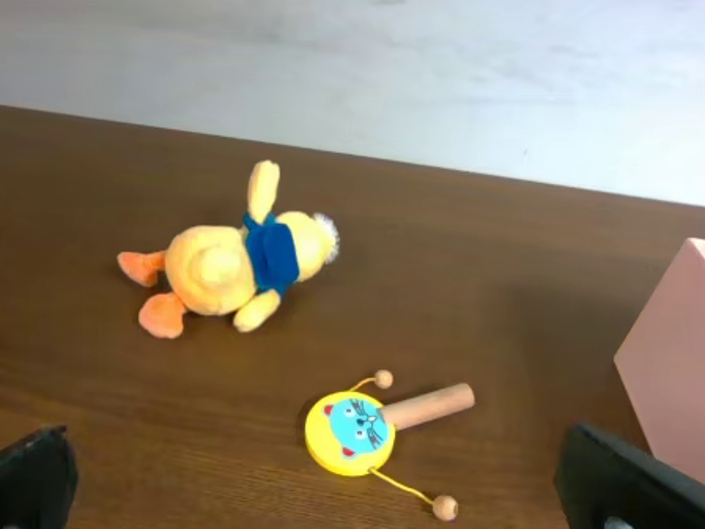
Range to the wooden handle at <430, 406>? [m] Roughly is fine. Maybe 0.30 meters.
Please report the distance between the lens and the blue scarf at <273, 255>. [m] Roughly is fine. Around 0.34 meters.
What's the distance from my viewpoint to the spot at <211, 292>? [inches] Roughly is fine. Roughly 13 inches.
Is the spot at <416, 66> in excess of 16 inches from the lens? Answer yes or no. yes
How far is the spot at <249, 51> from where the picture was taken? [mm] It's 566 millimeters away.
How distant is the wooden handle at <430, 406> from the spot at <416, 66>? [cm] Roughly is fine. That's roughly 39 centimeters.
